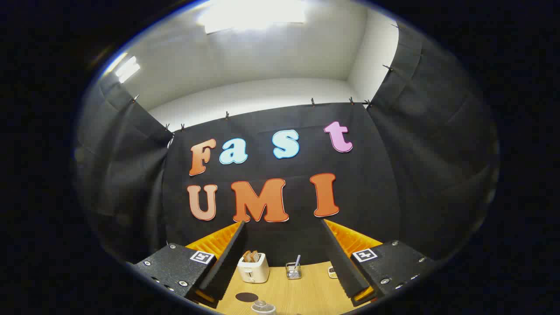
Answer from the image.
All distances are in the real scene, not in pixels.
Between pixel (311,214) and pixel (326,160), the distance is 38.0cm.
The Euclidean distance from pixel (319,173) to pixel (318,170) measures 2.7cm.
The actual distance between pixel (331,211) and pixel (276,112) is close to 93.8cm.
The distance from the camera to pixel (311,214) comes out to 73.9cm.
Seen from the camera, pixel (331,211) lies at a depth of 73.4cm.
The depth of pixel (191,207) is 82.7cm.
From the lens, pixel (326,160) is about 86.6cm away.
